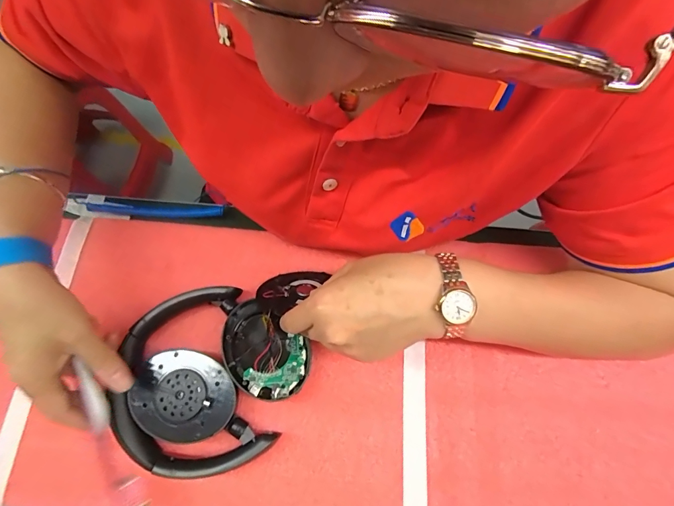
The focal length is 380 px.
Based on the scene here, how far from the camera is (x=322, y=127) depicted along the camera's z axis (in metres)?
0.249

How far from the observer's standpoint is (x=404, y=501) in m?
0.309

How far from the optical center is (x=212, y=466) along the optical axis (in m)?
0.297

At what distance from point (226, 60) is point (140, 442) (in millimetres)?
293

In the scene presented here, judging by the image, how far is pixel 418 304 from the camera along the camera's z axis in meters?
0.247

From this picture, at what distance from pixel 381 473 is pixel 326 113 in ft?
0.938

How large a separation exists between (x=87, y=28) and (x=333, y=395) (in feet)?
1.117

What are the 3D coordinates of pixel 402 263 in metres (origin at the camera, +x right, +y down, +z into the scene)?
(0.044, 0.007, 0.255)

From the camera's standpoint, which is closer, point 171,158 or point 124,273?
point 124,273

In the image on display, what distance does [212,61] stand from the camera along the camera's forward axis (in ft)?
0.789

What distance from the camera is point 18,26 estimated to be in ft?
0.954

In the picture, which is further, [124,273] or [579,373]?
[124,273]

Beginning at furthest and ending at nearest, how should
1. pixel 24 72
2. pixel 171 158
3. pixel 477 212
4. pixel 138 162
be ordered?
pixel 171 158
pixel 138 162
pixel 24 72
pixel 477 212

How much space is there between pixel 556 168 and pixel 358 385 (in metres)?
0.234

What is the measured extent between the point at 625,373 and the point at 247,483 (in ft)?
1.145

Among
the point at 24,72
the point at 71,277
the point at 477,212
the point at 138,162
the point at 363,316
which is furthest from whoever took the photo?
the point at 138,162

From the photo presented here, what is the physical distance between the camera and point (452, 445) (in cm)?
32.1

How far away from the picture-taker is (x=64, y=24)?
10.63 inches

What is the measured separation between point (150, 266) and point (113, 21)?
0.219 m

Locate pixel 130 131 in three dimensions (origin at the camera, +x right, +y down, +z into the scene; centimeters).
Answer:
(-61.1, -35.9, 111.0)

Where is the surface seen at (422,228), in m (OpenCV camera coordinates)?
(0.066, -0.019, 0.291)

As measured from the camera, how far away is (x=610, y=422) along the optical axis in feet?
1.080

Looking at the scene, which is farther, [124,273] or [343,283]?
[124,273]
